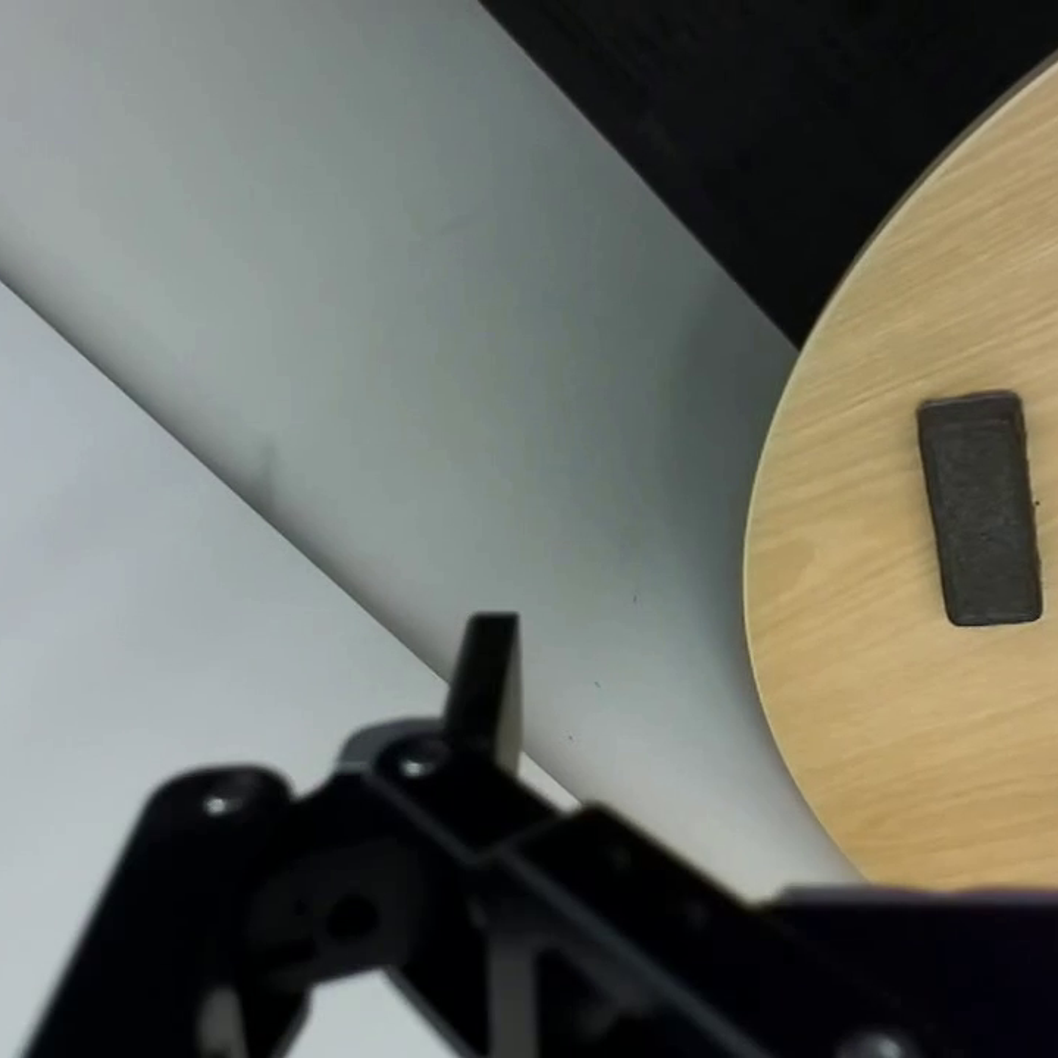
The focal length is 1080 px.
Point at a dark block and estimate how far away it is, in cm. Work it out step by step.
Location: (980, 507)
Endpoints: (930, 515), (1034, 504)
Span in pixels = √((1034 − 930)² + (515 − 504)²) = 105 px
Physical span ≈ 5.1 cm
Depth = focal length × physical span / span in pixels = 1080 × 5.1 / 105 = 52.5 cm
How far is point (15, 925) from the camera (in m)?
0.428
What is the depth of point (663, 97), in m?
1.236
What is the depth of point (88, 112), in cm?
67.3
